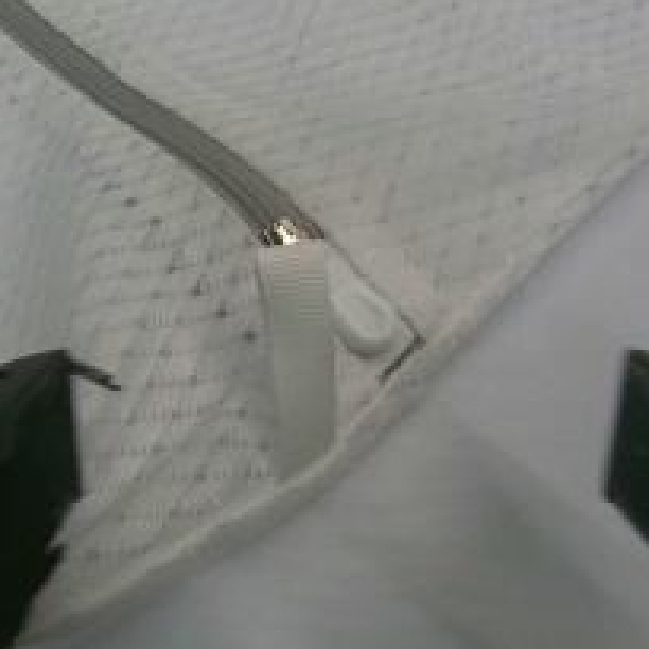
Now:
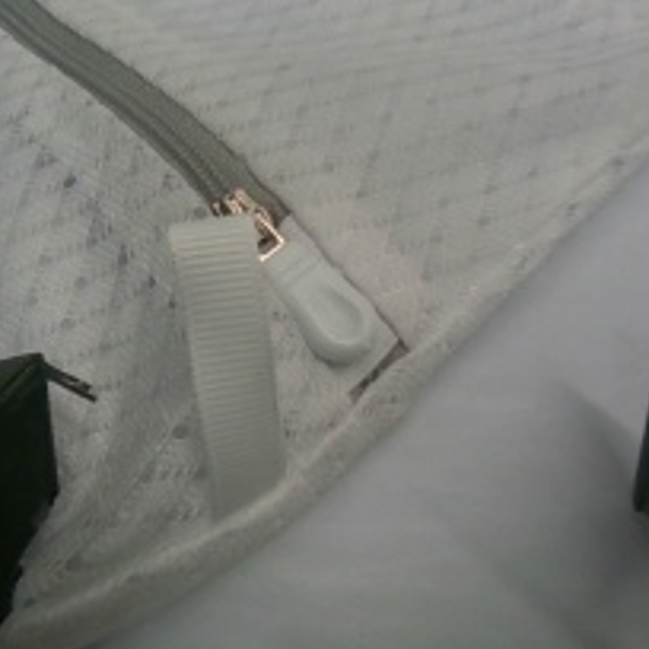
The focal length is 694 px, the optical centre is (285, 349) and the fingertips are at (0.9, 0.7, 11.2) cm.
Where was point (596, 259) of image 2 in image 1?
[576, 265]
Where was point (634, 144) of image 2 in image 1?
[605, 174]
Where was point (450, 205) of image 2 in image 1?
[454, 226]
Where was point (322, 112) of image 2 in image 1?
[349, 155]
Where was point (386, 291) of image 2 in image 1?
[404, 296]
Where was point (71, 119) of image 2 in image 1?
[135, 161]
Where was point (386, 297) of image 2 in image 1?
[405, 301]
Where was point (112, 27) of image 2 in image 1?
[173, 90]
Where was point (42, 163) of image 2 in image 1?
[117, 204]
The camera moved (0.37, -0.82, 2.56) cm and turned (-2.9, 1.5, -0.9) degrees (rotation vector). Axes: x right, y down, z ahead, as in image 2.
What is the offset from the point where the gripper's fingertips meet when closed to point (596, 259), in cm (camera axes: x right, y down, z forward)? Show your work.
Match in image 1: (576, 265)
Lens distortion: small
Without the rotation = (576, 265) rotated by (2.9, -1.5, 0.9) degrees = (558, 235)
Disparity in x = 558 - 596 = -38 px
Pixels from centre = 558 - 285 = 273 px
Depth = (focal length * move right - pixels from centre * move ahead) / disparity = (694 * 0.37 - 273 * 2.56) / (-38) = (256.78 - 698.88) / (-38) = -442.1 / (-38) = 11.6 cm
Right of the camera = (x - centre x) * depth / focal length = (596 - 285) * 11.6 / 694 = 5.2 cm
Down from the camera = (y - centre y) * depth / focal length = (259 - 349) * 11.6 / 694 = -1.5 cm
Offset = (right, down, depth) - fingertips = (5.2, -1.5, 11.6) - (0.9, 0.7, 11.2) = (4.3, -2.2, 0.4) cm
Between the fingers? no
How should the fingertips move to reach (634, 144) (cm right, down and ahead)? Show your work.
Match in image 1: (605, 174)
Lens distortion: small
Without the rotation = (605, 174) rotated by (2.9, -1.5, 0.9) degrees = (590, 143)
Disparity in x = 590 - 634 = -44 px
Pixels from centre = 590 - 285 = 305 px
Depth = (focal length * move right - pixels from centre * move ahead) / disparity = (694 * 0.37 - 305 * 2.56) / (-44) = (256.78 - 780.8) / (-44) = -524.02 / (-44) = 11.9 cm
Right of the camera = (x - centre x) * depth / focal length = (634 - 285) * 11.9 / 694 = 6.0 cm
Down from the camera = (y - centre y) * depth / focal length = (144 - 349) * 11.9 / 694 = -3.5 cm
Offset = (right, down, depth) - fingertips = (6.0, -3.5, 11.9) - (0.9, 0.7, 11.2) = (5.1, -4.2, 0.7) cm
Between the fingers? no
